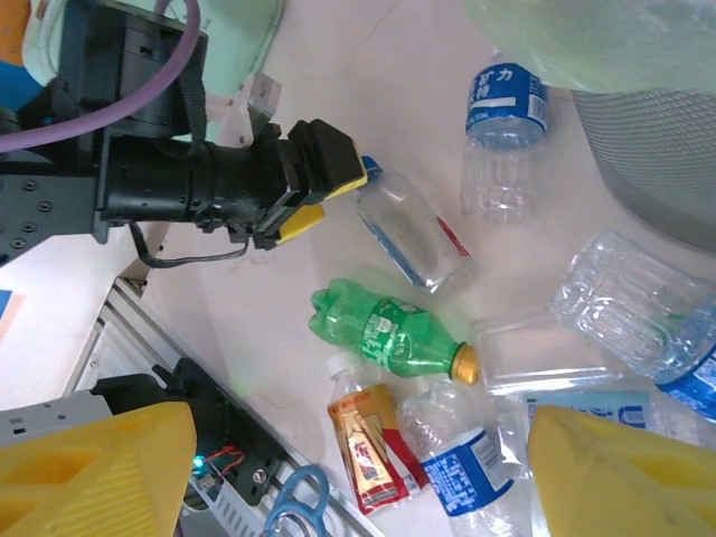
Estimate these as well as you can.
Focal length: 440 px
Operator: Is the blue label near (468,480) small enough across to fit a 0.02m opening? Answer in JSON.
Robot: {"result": false}
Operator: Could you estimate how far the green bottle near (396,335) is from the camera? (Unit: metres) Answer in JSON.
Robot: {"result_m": 0.352}
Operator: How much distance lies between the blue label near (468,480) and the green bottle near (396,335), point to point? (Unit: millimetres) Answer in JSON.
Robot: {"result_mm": 115}
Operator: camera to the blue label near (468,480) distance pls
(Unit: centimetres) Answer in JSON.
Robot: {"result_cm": 30.5}
